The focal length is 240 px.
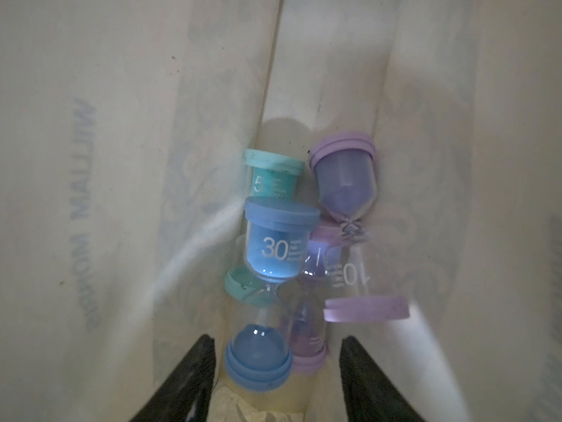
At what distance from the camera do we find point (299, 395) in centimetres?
19.7

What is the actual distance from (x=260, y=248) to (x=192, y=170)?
5.3 centimetres

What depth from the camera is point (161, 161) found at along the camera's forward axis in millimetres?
105

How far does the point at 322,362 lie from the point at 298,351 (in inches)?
0.93

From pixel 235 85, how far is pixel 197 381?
0.139m

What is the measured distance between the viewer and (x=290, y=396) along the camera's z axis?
0.198 metres

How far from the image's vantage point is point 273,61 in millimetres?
175

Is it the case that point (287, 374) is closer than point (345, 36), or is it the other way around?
point (287, 374)

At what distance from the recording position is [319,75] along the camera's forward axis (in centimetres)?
16.8

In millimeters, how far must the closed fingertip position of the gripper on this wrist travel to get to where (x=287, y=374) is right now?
60

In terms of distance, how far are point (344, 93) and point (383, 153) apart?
50 mm

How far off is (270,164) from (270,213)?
45 mm

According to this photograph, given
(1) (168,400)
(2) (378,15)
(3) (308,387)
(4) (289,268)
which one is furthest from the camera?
(3) (308,387)

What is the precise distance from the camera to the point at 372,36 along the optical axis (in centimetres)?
15.6

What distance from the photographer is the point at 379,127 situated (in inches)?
6.27

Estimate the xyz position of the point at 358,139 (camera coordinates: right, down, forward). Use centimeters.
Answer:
(4.7, -4.0, 14.2)

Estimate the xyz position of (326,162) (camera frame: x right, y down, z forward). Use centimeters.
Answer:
(2.8, -2.8, 14.6)

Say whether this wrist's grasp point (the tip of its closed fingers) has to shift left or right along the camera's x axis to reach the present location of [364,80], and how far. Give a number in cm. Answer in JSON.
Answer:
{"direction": "right", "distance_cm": 5.6}

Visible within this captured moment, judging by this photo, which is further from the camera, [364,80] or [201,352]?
[364,80]

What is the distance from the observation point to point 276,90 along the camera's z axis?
0.177m

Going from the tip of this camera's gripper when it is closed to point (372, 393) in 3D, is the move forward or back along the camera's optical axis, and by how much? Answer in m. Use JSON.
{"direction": "back", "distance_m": 0.028}

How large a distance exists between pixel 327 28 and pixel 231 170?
0.113 m

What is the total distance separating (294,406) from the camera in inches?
7.87

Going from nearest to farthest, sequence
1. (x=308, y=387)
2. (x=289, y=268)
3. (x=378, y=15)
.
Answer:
1. (x=289, y=268)
2. (x=378, y=15)
3. (x=308, y=387)

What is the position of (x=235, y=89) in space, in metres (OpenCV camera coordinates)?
(-0.028, -0.069, 0.145)

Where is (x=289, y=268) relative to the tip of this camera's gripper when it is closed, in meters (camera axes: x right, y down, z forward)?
(0.004, -0.021, 0.035)
